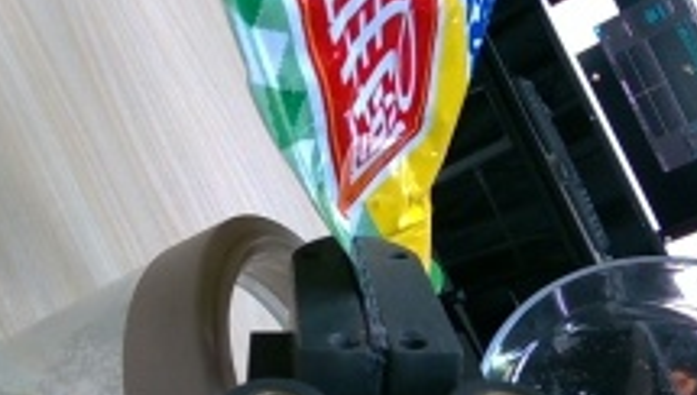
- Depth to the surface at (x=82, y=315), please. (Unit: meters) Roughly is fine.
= 0.13
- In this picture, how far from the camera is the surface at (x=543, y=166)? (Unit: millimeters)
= 1279
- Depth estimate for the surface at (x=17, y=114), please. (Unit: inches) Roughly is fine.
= 9
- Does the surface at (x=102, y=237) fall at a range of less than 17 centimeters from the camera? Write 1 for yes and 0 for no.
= 0
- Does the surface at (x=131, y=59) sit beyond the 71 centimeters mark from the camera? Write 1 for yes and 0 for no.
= 0
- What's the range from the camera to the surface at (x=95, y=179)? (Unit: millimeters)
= 260
